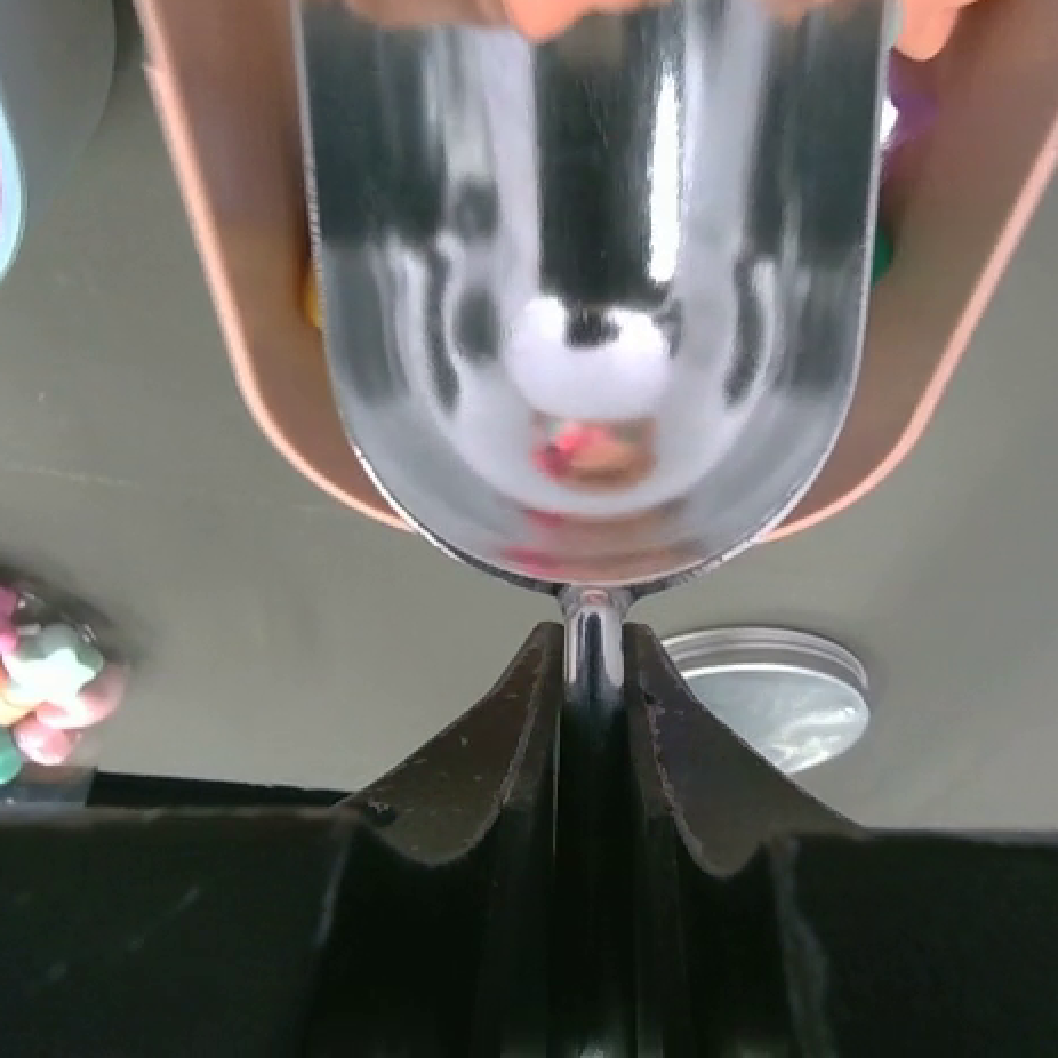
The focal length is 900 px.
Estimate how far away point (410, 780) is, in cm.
8.3
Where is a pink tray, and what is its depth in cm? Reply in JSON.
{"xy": [1013, 76], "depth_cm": 10.5}
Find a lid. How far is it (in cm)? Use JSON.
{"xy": [784, 686], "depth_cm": 27.0}
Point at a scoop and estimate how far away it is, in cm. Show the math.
Location: (590, 241)
Opposite edges: (590, 17), (590, 693)
Apparent span = 693 - 17 = 676 px
Actual span ≈ 7.7 cm
Depth = focal length × actual span / apparent span = 900 × 7.7 / 676 = 10.3 cm
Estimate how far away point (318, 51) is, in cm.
9.1
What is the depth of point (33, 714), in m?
0.26
